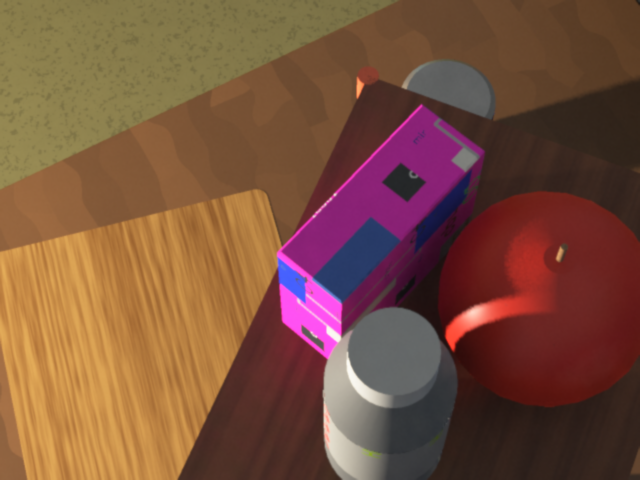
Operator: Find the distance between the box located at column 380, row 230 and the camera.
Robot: around 51.5cm
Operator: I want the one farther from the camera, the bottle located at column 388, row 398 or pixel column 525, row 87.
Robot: pixel column 525, row 87
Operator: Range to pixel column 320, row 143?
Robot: around 111.7cm
